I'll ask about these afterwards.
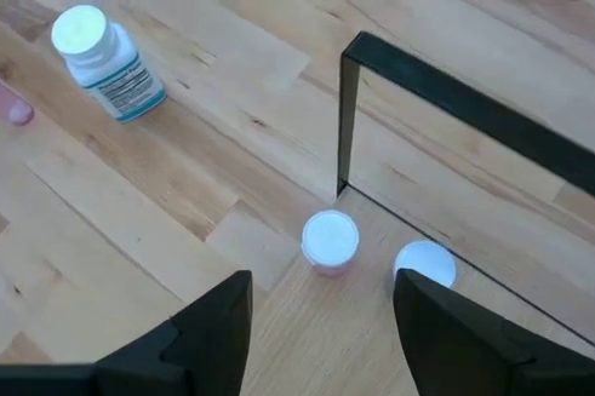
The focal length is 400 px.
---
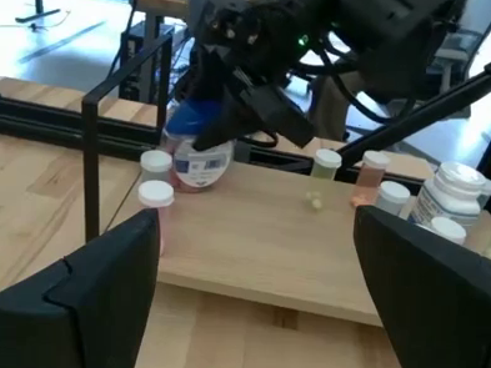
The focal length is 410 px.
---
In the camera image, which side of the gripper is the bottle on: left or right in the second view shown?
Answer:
Right.
